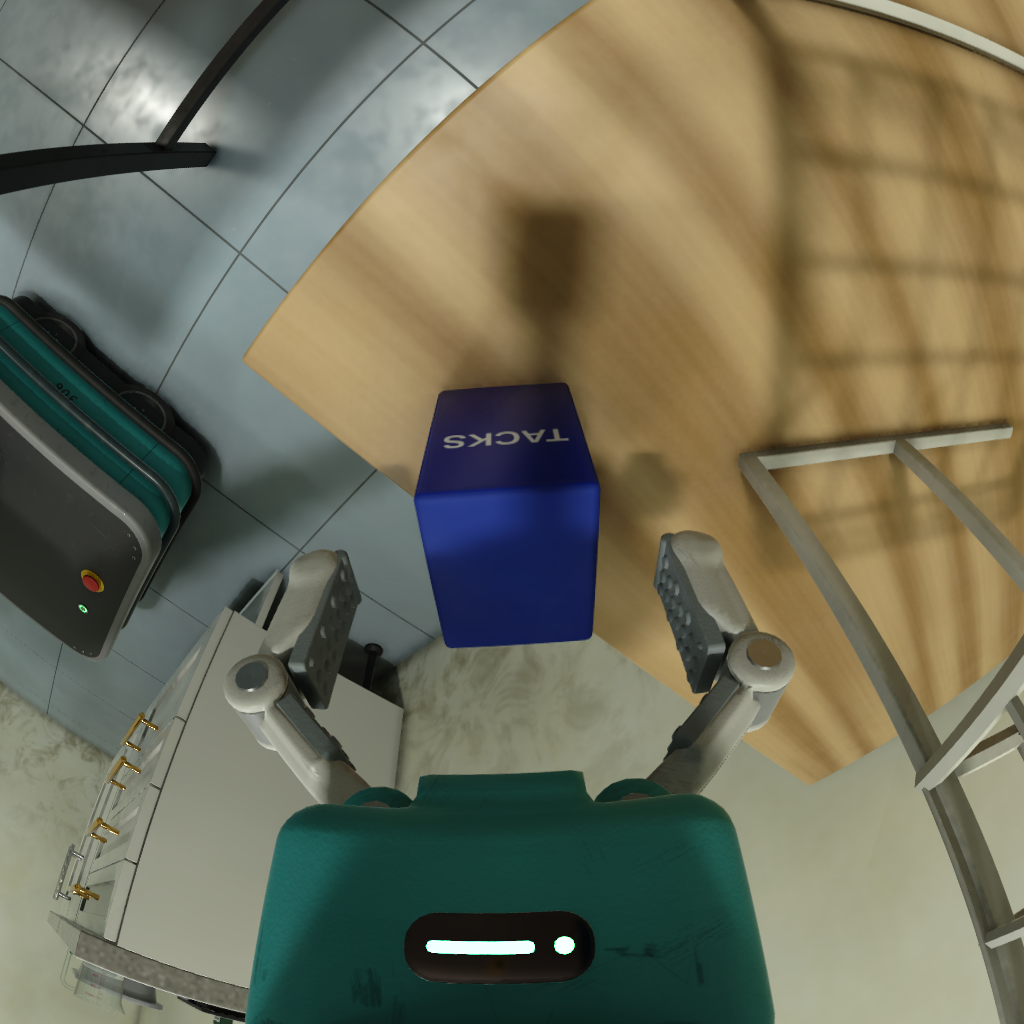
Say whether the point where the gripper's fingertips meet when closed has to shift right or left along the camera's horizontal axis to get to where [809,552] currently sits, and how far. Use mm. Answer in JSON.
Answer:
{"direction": "right", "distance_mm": 83}

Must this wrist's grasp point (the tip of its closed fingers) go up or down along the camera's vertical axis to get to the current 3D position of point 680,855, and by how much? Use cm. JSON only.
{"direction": "down", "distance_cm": 2.5}

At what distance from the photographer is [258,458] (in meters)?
0.841

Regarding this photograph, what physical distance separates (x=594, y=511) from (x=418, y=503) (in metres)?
0.038

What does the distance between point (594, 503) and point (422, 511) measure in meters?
0.037

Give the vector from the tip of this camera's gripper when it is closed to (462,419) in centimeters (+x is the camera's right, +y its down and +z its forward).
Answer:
(-1.1, -3.7, 1.8)

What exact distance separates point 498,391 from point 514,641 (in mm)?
72

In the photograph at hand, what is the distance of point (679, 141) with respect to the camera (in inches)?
4.49

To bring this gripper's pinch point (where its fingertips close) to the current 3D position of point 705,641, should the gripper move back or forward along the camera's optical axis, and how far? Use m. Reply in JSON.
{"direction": "back", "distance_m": 0.031}

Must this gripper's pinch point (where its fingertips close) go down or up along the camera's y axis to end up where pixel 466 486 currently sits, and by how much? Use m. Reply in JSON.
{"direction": "up", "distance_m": 0.018}

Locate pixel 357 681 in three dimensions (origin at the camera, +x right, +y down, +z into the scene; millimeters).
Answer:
(-379, 416, 1207)

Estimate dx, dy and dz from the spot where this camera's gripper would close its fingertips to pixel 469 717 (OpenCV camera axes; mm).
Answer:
(-72, 342, 739)

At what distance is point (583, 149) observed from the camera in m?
0.117

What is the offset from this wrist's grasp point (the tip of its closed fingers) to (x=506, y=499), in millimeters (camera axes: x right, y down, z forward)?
(1, -15, -10)

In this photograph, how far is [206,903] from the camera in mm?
487

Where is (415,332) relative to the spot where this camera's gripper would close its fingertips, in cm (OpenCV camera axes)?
(-2.7, -6.5, 2.7)

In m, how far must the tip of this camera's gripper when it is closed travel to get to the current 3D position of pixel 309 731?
0.058

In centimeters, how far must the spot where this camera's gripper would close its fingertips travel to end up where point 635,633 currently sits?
12.7

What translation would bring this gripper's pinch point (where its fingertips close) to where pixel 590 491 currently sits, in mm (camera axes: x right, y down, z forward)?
(18, -16, -11)

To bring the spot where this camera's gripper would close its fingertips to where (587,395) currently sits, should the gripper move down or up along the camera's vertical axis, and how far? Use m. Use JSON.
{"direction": "up", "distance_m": 0.048}
